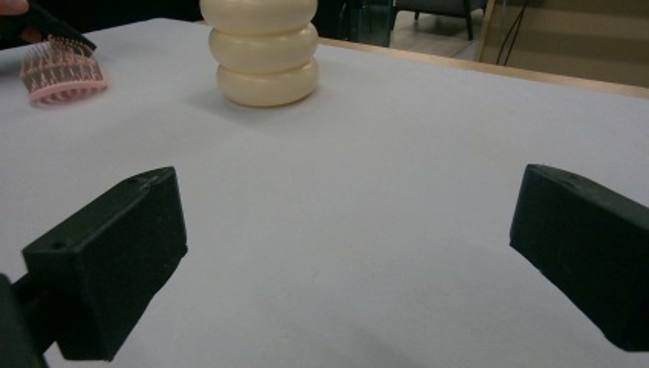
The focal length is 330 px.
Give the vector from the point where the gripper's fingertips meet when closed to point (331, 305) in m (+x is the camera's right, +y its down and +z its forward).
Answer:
(-0.006, 0.049, 0.038)

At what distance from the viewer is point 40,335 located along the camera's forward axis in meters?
0.054

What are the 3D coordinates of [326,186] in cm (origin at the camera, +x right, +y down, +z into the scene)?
(0.2, 0.2, 22.1)

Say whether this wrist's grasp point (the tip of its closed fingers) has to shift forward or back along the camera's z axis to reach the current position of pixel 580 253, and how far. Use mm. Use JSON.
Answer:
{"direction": "back", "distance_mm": 42}

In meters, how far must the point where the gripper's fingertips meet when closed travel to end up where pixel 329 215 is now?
0.087

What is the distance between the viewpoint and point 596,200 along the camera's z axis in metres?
0.068

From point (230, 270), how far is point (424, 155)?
0.158 meters

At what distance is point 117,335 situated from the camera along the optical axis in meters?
0.064

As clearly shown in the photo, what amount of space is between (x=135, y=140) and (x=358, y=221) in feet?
0.672

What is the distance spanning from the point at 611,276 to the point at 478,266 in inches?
4.12

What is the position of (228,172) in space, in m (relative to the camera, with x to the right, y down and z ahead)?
(-0.068, -0.008, 0.237)

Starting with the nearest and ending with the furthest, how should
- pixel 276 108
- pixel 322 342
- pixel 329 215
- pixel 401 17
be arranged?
1. pixel 322 342
2. pixel 329 215
3. pixel 276 108
4. pixel 401 17

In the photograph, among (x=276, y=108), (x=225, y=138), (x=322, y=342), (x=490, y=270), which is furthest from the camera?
(x=276, y=108)

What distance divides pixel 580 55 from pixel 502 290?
4.712 feet

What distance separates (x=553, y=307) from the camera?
0.477ft

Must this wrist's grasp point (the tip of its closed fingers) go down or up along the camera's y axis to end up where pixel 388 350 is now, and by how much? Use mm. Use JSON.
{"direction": "down", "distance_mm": 61}

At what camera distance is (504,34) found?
1.313 meters

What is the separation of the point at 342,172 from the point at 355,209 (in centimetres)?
4.0

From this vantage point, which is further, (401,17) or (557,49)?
(401,17)

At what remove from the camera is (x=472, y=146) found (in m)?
0.254

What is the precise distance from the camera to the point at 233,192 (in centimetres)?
21.9

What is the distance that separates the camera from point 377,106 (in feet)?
1.038

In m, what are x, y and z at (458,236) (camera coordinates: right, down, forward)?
(0.073, 0.029, 0.181)

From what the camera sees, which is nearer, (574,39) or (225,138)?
(225,138)

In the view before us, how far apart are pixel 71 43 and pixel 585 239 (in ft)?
1.730

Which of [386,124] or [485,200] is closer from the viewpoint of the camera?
[485,200]

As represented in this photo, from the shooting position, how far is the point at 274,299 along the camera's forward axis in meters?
0.155
